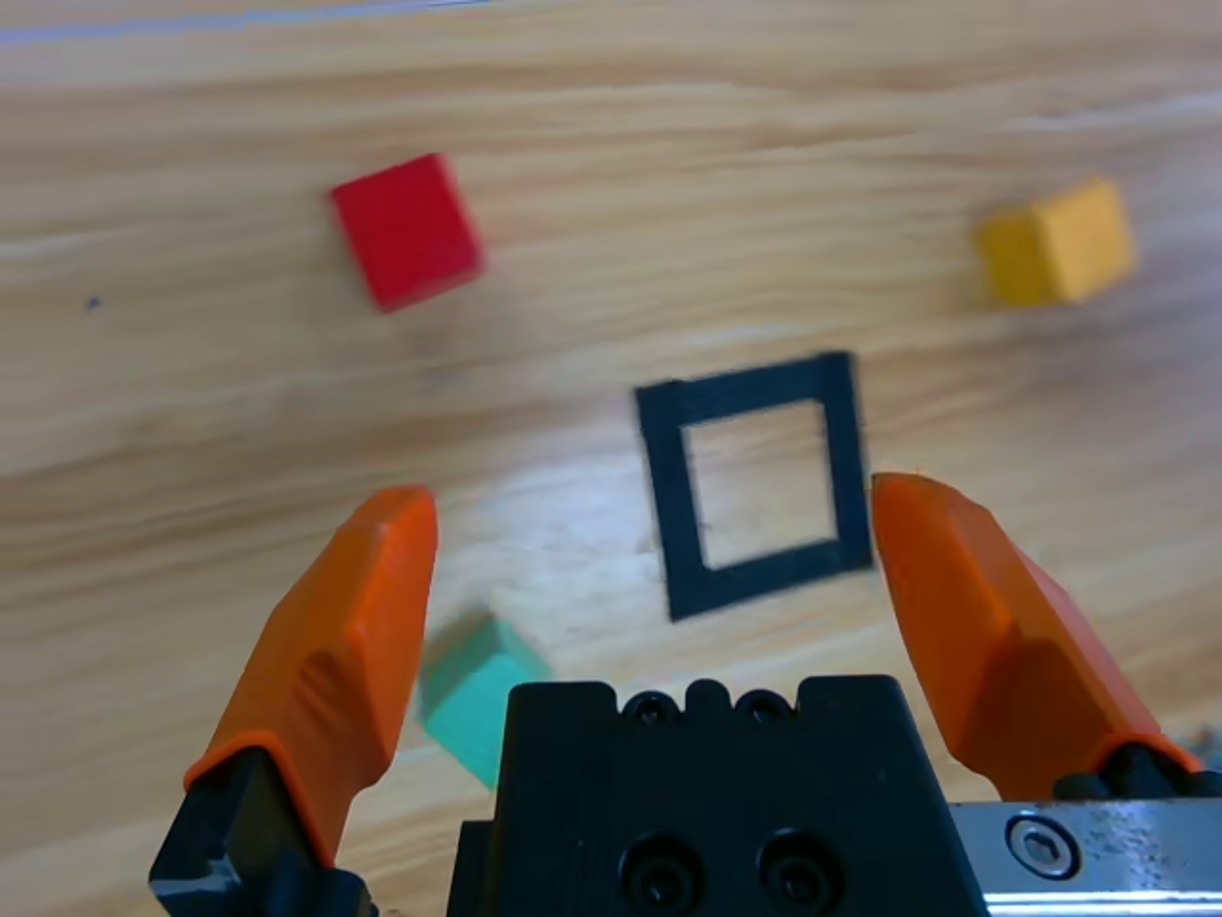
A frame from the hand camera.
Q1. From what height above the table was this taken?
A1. About 0.302 metres.

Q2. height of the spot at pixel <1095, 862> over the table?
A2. About 0.249 metres.

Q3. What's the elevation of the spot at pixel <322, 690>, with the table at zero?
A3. About 0.205 metres.

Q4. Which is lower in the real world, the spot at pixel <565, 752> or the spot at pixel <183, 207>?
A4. The spot at pixel <183, 207>.

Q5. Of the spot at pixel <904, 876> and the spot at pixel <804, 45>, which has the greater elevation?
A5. The spot at pixel <904, 876>.

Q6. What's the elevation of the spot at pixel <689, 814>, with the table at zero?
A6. About 0.241 metres.

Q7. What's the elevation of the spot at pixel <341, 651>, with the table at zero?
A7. About 0.204 metres.

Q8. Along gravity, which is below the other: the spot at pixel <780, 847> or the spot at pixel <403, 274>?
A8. The spot at pixel <403, 274>.

